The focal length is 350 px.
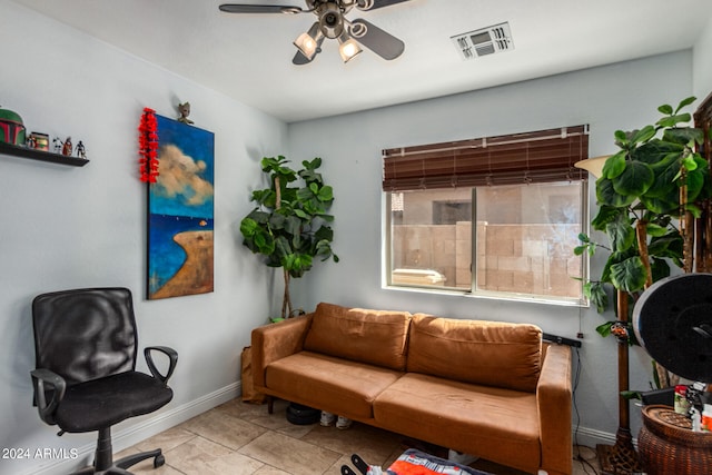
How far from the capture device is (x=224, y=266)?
10.0 ft

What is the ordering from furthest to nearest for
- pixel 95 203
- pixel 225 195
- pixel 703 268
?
pixel 225 195
pixel 95 203
pixel 703 268

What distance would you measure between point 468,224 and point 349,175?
1.23 meters

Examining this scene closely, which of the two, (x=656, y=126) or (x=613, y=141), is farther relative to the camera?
(x=613, y=141)

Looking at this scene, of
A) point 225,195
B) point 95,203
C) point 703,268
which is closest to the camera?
point 703,268

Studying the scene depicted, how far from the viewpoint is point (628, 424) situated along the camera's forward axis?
2074 millimetres

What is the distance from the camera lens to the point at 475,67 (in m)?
2.44

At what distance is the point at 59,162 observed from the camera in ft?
6.71

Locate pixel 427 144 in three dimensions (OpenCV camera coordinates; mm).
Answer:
(624, -812, 3031)

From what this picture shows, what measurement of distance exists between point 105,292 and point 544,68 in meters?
3.28

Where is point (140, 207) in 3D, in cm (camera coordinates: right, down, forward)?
(-152, -21, 246)

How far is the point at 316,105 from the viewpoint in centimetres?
322

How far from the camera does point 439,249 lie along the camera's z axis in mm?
3090

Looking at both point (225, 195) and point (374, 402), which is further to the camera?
point (225, 195)

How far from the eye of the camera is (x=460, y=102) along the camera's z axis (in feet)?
9.50

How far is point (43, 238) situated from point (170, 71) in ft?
4.72

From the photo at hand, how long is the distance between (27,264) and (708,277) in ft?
10.2

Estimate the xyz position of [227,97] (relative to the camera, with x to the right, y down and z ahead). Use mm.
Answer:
(-1128, -1231, 3062)

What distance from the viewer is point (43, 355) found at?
186 cm

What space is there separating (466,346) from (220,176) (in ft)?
7.90

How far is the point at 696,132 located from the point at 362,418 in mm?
2418

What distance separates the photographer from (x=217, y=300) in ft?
9.81

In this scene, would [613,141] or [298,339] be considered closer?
[613,141]
